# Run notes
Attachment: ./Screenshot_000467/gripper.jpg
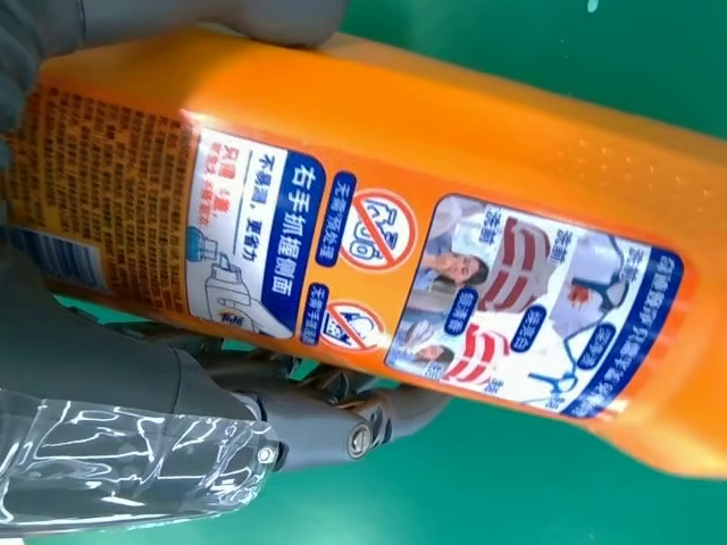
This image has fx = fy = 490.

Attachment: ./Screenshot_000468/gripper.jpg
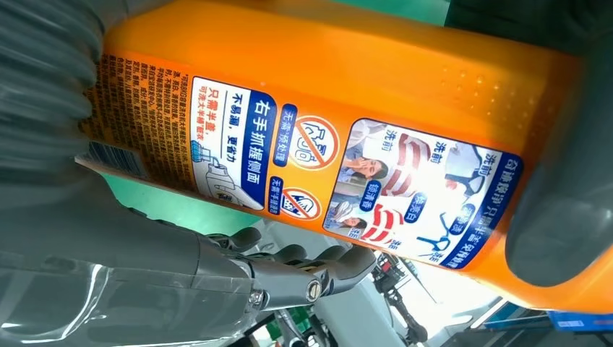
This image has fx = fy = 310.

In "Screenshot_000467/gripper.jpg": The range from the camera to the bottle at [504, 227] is 9.8 cm.
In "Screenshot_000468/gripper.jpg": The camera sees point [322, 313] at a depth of 122.3 cm.
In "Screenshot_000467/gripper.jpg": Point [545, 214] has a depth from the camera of 9.7 cm.
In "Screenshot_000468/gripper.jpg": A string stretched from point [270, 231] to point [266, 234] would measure 4.8 cm.
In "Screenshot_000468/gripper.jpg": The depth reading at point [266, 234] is 140.4 cm.
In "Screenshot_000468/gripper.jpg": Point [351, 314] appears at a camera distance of 120.1 cm.
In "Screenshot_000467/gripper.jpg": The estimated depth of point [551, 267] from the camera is 10.0 cm.
